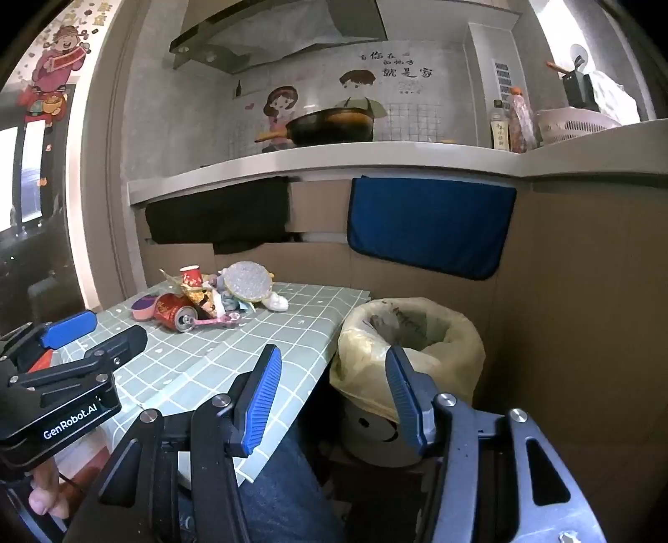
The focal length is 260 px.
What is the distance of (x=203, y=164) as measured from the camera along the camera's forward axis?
1.185 metres

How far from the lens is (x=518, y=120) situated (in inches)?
19.42

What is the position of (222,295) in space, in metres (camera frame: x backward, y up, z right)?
(-0.504, -0.025, -0.229)

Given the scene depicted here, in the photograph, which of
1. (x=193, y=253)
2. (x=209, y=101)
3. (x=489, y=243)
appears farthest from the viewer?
(x=209, y=101)

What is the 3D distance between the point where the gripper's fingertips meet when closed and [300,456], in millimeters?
248

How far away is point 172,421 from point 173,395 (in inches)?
10.87

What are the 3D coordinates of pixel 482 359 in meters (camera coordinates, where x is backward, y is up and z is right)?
(-0.333, -0.116, 0.230)

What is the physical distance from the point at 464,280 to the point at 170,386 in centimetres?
61.1

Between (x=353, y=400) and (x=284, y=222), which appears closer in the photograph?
(x=353, y=400)

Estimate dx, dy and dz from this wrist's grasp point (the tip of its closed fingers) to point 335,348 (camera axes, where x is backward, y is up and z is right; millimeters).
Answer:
(-304, -76, 5)

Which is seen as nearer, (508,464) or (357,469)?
(508,464)

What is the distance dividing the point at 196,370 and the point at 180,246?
64.0 centimetres

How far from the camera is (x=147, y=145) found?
817mm

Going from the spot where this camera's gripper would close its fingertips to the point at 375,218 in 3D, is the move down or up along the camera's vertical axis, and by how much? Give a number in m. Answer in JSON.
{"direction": "up", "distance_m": 0.183}

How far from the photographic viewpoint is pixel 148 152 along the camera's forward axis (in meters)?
0.834

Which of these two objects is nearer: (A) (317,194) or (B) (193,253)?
(A) (317,194)

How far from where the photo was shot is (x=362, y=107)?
3.130 feet

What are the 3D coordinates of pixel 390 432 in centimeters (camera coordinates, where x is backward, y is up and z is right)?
(-35.3, -23.7, 9.2)

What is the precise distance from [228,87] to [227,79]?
0.188ft

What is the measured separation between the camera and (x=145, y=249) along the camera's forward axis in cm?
88.4

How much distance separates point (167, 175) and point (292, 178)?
2.735 feet

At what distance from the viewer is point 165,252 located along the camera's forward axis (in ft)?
2.743

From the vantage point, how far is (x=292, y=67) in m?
0.955

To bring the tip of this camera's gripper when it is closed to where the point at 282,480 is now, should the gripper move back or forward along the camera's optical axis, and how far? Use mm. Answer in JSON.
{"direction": "forward", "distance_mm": 92}

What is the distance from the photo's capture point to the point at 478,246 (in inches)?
19.82

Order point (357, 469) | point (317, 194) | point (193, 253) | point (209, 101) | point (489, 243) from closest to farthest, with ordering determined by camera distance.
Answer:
point (357, 469) < point (489, 243) < point (317, 194) < point (193, 253) < point (209, 101)

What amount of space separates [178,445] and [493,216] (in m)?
0.611
